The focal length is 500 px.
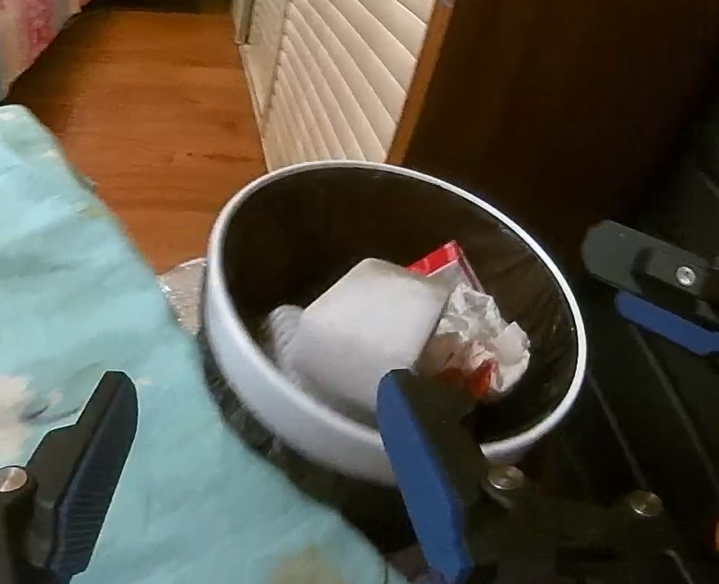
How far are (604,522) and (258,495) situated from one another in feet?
0.466

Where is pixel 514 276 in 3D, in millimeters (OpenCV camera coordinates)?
(100, -8, 324)

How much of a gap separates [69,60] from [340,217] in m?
1.485

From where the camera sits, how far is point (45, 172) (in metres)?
0.275

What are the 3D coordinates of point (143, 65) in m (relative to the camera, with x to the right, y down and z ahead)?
(-0.643, -0.701, 1.400)

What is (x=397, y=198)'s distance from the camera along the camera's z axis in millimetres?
321

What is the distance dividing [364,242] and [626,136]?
385 mm

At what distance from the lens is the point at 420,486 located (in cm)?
9.1

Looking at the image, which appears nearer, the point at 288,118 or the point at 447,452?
the point at 447,452

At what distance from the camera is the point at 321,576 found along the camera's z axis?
6.81 inches

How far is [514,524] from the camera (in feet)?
0.243

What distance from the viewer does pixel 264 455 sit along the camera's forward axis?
199 millimetres

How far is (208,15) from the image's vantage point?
6.041ft

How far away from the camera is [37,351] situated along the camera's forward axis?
0.638 ft

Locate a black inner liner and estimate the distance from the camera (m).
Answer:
[304, 232], 0.304 m

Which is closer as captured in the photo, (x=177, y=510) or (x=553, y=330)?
(x=177, y=510)

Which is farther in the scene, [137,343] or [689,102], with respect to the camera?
[689,102]

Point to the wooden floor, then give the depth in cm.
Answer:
(152, 101), 126.1 cm

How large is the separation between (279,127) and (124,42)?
0.872 meters
